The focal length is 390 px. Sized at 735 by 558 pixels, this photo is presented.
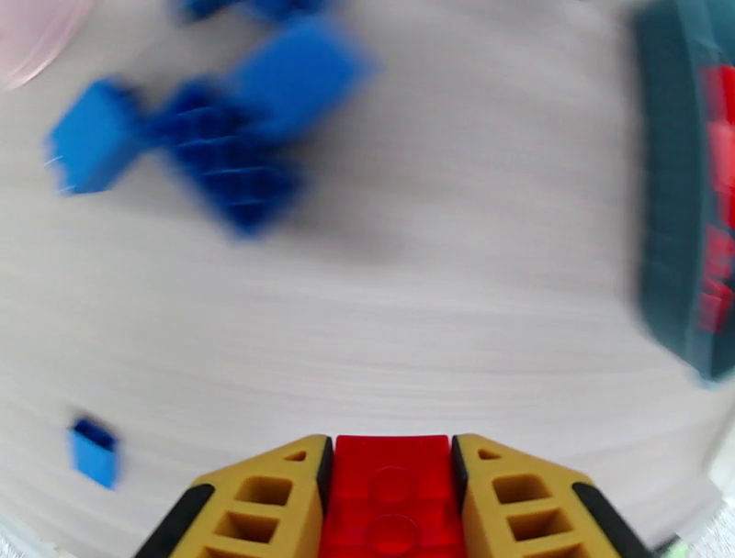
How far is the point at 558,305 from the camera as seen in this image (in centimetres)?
18.5

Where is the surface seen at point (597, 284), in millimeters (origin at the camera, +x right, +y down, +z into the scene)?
(120, 6, 187)

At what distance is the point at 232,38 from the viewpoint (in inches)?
5.27

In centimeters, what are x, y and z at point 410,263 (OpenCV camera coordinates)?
(1.4, -0.4, 16.7)

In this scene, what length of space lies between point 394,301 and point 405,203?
1.68 inches

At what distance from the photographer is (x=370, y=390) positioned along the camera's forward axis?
6.96 inches

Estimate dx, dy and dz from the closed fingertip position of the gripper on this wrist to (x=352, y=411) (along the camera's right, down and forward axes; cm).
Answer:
(-1.5, 1.9, 8.8)

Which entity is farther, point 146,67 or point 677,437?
point 677,437

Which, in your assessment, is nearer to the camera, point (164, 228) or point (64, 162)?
point (64, 162)

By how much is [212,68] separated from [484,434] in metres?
0.23

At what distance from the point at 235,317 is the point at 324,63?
0.11 metres

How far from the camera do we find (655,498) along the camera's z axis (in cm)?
26.6

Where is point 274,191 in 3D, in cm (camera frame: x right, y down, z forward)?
(-3.7, -2.9, 13.2)

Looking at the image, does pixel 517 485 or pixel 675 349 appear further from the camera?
pixel 675 349

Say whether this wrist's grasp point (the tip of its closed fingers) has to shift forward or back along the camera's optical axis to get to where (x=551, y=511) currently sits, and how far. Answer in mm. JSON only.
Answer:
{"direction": "back", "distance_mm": 37}

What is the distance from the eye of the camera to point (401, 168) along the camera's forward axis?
0.518ft

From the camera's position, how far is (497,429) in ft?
0.64

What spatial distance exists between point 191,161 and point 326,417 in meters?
0.13

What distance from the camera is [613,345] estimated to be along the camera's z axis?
0.651ft

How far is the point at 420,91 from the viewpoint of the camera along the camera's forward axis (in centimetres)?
15.2

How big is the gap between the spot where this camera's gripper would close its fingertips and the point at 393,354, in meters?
0.09

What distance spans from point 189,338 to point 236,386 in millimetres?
32

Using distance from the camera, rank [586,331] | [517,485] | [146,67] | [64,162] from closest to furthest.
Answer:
[517,485] < [64,162] < [146,67] < [586,331]

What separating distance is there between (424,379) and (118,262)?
156 millimetres

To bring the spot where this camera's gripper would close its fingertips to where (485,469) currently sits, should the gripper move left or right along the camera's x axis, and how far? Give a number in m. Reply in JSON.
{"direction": "right", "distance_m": 0.019}

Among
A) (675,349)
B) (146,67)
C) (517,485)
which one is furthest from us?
(675,349)

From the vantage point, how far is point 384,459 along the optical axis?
71mm
